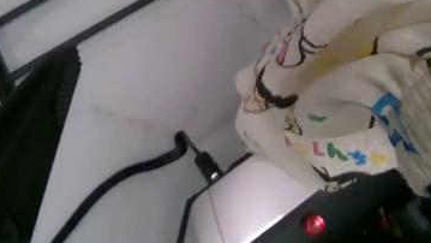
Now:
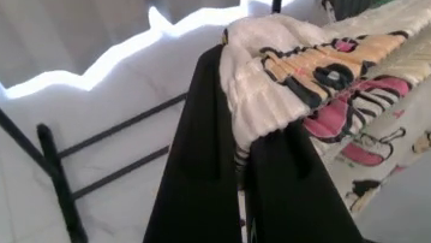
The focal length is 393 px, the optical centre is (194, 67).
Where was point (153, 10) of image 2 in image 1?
out of view
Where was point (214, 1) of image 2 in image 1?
out of view
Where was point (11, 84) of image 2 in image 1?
out of view
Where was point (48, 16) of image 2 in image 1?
out of view
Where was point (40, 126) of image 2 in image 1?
out of view
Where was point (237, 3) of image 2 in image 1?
out of view
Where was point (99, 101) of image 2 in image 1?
out of view
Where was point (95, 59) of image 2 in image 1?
out of view
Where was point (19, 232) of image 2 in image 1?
out of view
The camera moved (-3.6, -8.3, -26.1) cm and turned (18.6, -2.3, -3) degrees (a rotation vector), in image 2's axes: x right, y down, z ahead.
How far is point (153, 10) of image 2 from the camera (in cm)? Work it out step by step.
Same point in image 1: out of view, so can't triangulate
Depth ≈ 137.2 cm
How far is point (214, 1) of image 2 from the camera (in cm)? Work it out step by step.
Same point in image 1: out of view, so can't triangulate
Depth ≈ 143.2 cm
